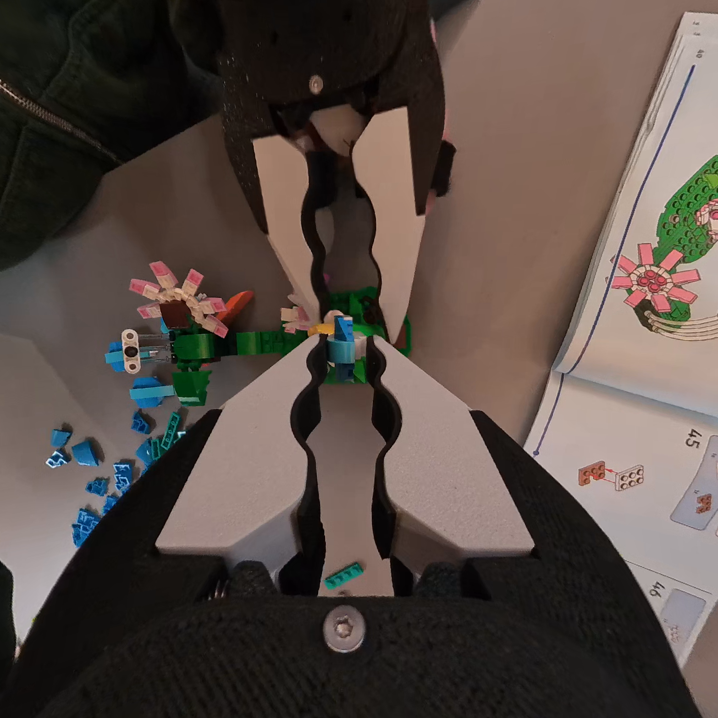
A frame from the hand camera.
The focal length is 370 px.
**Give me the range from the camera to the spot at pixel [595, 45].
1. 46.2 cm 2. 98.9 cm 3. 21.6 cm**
3. 21.6 cm

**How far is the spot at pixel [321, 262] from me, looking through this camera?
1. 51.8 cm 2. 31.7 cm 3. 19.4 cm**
3. 19.4 cm

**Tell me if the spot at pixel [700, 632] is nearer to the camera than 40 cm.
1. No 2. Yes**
2. Yes

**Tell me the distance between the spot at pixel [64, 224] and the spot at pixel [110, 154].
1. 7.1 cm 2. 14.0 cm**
1. 7.1 cm

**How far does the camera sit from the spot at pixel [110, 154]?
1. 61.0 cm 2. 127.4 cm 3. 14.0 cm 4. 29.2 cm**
4. 29.2 cm

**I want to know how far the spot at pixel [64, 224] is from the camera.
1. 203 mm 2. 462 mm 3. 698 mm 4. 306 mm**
4. 306 mm

